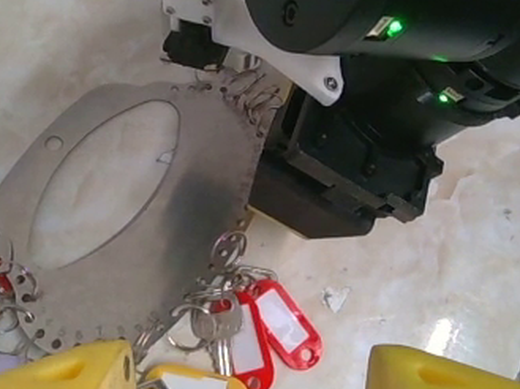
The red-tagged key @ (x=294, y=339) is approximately 0.021 meters in width.
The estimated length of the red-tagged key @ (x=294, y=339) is 0.047 meters.
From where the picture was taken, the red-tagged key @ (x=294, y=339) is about 0.303 meters away.
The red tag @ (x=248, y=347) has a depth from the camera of 0.298 meters.
